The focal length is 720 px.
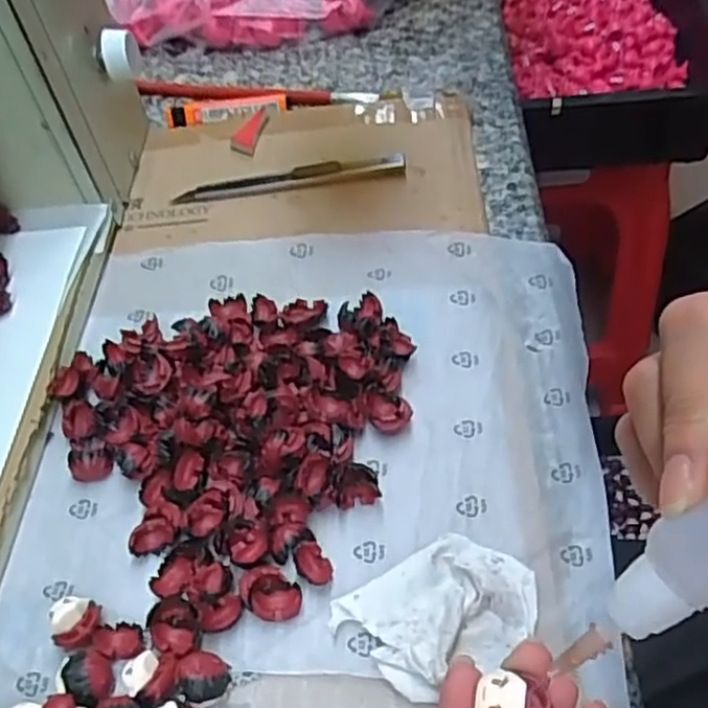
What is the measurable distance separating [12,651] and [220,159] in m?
0.31

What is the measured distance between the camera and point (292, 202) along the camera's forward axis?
43.5 cm

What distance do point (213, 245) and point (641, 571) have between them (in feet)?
1.01

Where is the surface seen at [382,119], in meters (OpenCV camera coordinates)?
(0.018, -0.140, 0.482)

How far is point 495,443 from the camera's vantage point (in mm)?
316

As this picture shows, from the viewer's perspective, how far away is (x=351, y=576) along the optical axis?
0.28 m

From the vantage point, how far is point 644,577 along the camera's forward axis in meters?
0.16

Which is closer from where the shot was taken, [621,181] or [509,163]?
[509,163]

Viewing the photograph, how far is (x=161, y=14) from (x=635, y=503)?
33.64 inches

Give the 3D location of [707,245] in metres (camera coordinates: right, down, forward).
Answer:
(0.609, -0.176, 1.292)

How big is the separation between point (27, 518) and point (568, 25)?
847 millimetres

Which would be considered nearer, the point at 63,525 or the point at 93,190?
the point at 63,525

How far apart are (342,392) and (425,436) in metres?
0.04

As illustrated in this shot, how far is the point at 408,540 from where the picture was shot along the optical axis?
28.7cm

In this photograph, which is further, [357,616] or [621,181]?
[621,181]

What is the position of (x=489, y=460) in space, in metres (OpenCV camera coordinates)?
(0.059, 0.048, 0.310)

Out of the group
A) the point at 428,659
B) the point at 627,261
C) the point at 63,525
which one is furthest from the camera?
the point at 627,261

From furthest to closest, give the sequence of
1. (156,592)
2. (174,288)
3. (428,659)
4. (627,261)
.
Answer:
(627,261) → (174,288) → (156,592) → (428,659)

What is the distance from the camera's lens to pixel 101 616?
268 mm

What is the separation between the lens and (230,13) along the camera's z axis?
56.1 cm

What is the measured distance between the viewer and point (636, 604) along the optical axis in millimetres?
160

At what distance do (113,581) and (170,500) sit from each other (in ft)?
0.13

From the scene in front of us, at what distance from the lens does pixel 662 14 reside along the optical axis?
0.94 m
